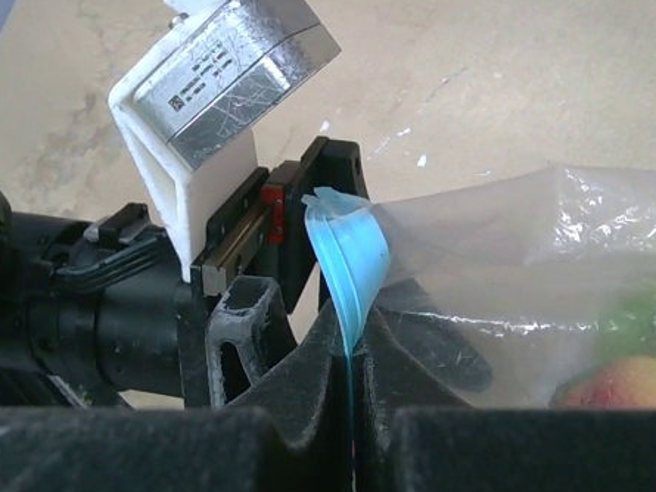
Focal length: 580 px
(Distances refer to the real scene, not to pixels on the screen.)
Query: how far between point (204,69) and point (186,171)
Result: approximately 2.5 cm
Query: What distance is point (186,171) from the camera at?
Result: approximately 14.5 cm
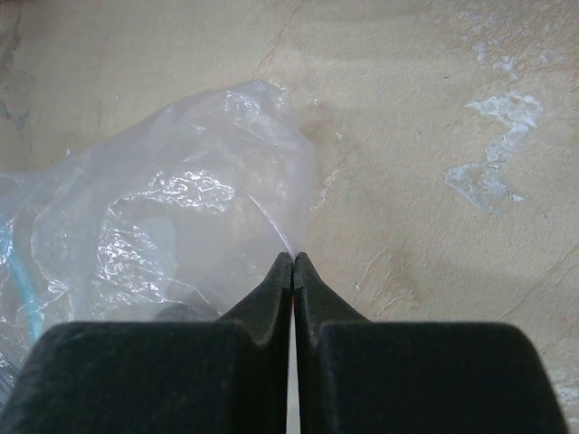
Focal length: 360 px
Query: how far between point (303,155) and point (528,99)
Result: approximately 11.9 cm
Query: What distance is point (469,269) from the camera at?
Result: approximately 18.2 cm
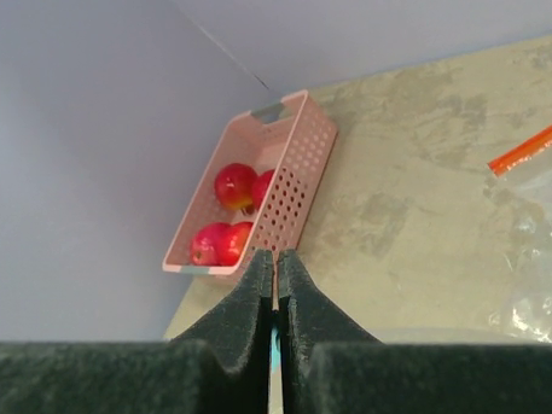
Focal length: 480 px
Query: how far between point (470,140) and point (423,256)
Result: approximately 14.5 cm
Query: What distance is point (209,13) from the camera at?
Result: approximately 80.9 cm
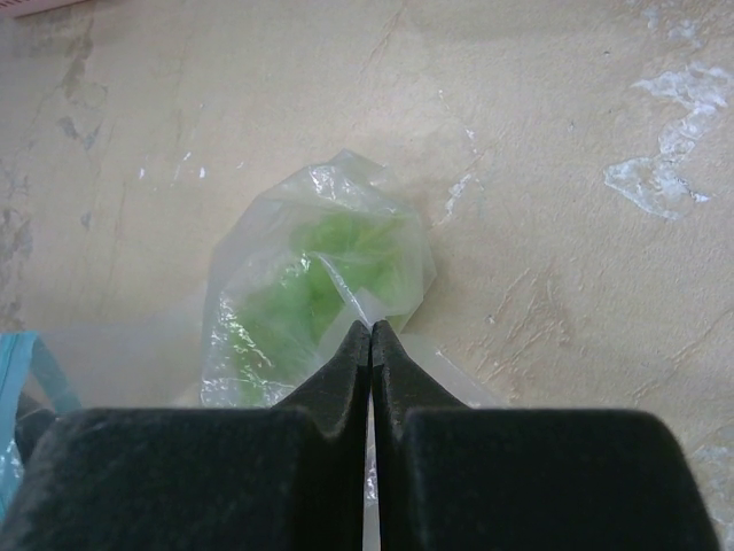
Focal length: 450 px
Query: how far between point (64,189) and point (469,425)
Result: approximately 48.2 cm
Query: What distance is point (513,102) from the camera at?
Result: approximately 20.7 cm
